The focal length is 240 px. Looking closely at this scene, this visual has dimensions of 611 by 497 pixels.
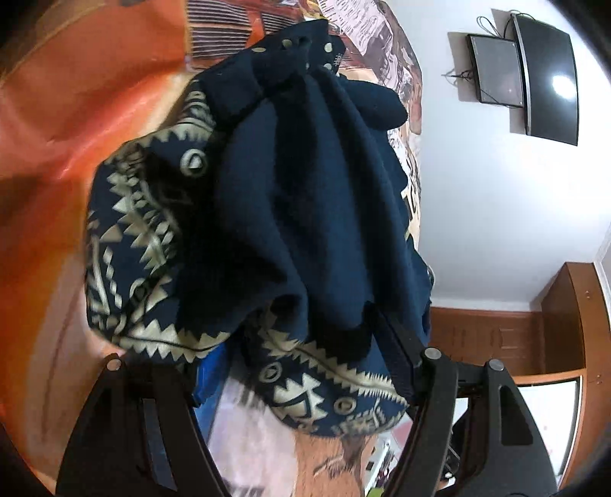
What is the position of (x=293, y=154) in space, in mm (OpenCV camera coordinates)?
(-5, -38, 91)

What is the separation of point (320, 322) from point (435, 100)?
1.42m

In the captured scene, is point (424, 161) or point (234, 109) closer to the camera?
point (234, 109)

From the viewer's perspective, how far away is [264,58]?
88mm

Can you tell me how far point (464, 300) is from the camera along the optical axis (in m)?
1.99

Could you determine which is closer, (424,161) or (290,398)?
(290,398)

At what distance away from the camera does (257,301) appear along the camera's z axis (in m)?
0.08

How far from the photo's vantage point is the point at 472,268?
167.6cm

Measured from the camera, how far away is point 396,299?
0.10m

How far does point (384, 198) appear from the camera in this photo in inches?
3.84

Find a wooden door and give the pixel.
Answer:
[535, 337]

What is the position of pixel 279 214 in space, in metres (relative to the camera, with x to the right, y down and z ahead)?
(-0.011, -0.013, 0.092)

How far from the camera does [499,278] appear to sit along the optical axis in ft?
5.23

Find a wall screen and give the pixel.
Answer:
(550, 77)

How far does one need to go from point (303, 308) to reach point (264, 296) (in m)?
0.02

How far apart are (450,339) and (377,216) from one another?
226.5 cm

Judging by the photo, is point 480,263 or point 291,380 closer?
point 291,380

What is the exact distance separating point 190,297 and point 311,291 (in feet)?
0.15

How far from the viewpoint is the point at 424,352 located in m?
0.07

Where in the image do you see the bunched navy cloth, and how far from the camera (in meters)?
(290, 199), 0.091 meters
